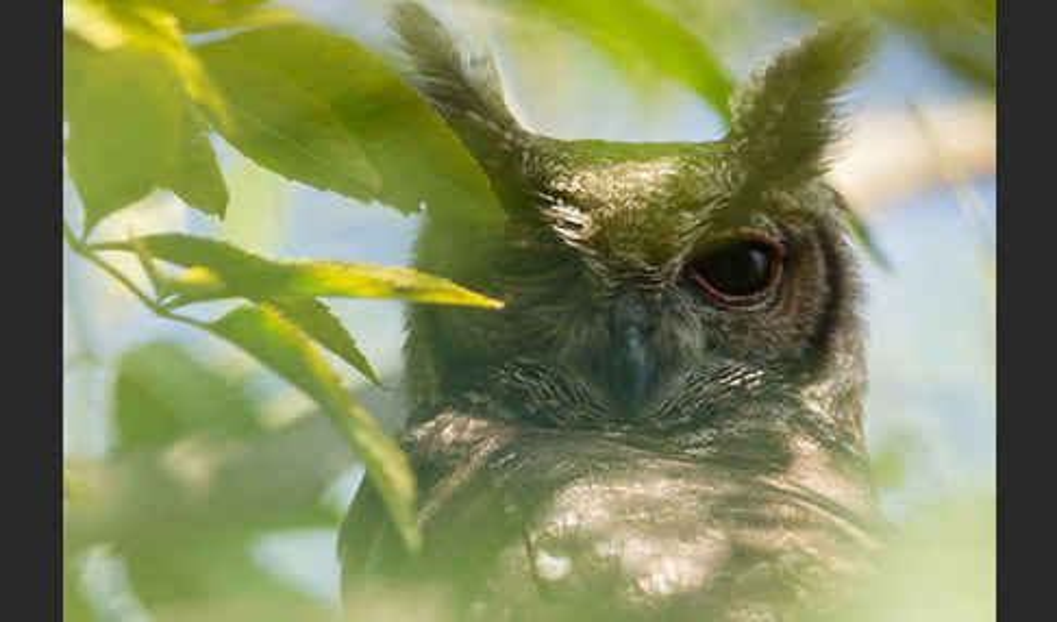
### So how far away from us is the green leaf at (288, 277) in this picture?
405 millimetres.

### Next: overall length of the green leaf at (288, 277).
100 millimetres.

